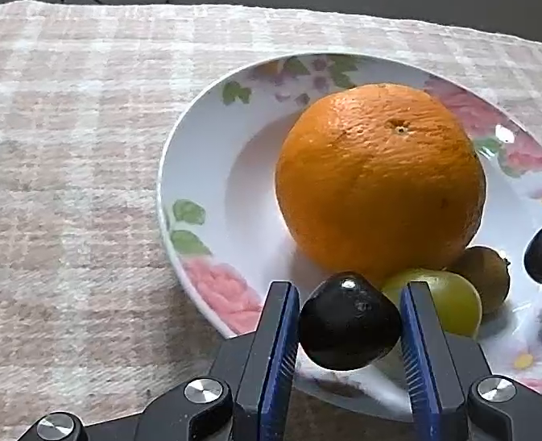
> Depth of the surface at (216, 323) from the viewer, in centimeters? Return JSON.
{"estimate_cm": 13.4}
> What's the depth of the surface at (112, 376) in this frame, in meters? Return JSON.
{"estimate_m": 0.151}
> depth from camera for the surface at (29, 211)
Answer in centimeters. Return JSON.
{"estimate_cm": 18.7}
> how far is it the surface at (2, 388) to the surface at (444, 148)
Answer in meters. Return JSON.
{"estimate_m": 0.165}
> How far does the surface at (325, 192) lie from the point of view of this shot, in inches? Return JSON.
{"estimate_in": 5.8}
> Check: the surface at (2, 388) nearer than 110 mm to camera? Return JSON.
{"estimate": false}
